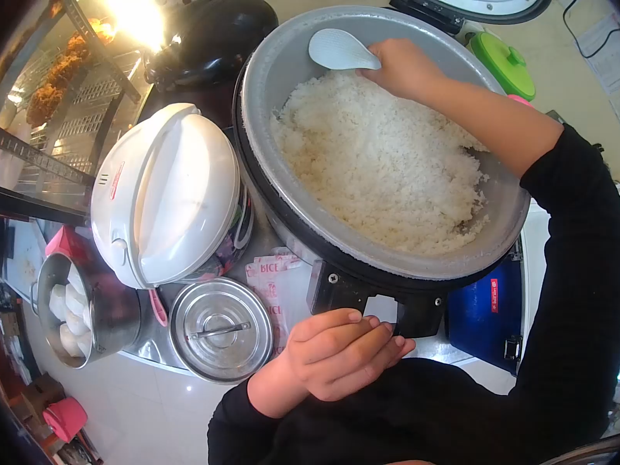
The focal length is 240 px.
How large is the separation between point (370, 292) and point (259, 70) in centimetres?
22.4

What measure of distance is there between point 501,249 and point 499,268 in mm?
191

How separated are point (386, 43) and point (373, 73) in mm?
50

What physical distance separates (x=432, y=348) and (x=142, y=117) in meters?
0.816

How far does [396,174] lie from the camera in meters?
0.368

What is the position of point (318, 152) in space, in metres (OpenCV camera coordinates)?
(0.012, -0.116, 0.333)

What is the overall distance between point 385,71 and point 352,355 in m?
0.293

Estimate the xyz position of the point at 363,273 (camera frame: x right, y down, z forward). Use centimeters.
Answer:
(4.2, 3.3, 18.4)

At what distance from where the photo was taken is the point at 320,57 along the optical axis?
0.837 ft

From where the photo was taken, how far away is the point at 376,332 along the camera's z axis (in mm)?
164

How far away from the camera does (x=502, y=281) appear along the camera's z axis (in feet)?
0.994

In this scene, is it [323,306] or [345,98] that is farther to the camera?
[345,98]

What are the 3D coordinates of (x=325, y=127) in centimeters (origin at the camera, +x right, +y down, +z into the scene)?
(2.0, -14.7, 31.2)

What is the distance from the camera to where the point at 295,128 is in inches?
12.53

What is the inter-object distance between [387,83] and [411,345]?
0.923 ft

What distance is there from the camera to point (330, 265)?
0.600ft

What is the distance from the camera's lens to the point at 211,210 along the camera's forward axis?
261 mm

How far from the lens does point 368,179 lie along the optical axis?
36.8cm

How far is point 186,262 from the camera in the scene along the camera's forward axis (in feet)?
0.859

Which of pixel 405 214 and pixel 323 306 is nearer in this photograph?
pixel 323 306
